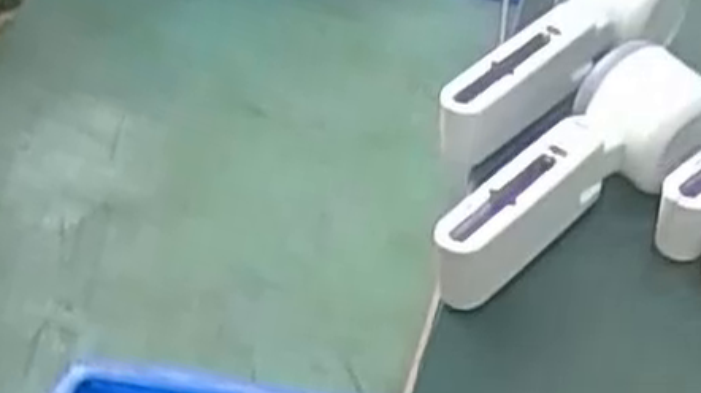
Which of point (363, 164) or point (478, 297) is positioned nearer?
point (478, 297)

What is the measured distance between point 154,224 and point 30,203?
177 mm

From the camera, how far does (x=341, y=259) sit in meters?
1.55

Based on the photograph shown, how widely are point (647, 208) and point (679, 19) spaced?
0.423 feet

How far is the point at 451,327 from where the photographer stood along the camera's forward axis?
0.52m

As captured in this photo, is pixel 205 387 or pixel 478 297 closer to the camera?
pixel 478 297

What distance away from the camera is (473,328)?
0.52 m

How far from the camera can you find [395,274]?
153.8cm

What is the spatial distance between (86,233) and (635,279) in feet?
4.10

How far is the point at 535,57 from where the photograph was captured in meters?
0.59

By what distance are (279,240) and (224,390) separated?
61.1 cm

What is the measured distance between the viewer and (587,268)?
21.45 inches

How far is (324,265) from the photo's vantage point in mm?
1556

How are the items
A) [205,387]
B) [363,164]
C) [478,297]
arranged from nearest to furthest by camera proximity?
[478,297] → [205,387] → [363,164]

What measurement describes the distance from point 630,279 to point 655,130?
6.9cm

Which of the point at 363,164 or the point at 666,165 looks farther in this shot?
the point at 363,164

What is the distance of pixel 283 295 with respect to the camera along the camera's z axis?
5.165 feet

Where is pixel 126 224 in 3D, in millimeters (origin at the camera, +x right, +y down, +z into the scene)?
(-303, 39, 1670)

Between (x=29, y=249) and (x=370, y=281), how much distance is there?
0.45 m

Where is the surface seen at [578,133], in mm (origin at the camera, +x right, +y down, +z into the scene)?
(103, -29, 540)

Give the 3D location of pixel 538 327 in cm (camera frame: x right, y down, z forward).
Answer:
(8.2, 5.7, 52.0)

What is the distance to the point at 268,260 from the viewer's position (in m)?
1.57

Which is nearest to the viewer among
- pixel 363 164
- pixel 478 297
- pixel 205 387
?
pixel 478 297
